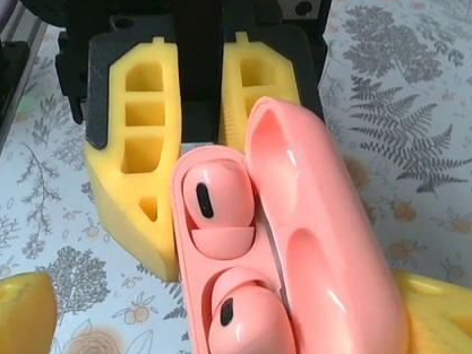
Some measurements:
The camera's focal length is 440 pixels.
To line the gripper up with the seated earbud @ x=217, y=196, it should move 2 millimeters to the right and 19 millimeters up.
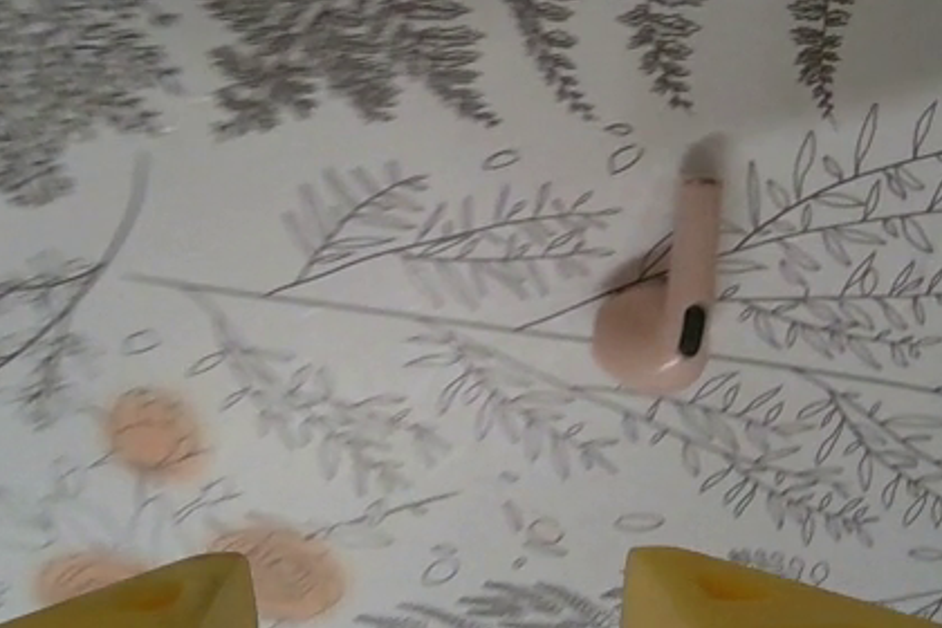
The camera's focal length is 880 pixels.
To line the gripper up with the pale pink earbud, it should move 31 millimeters to the right and 10 millimeters up.
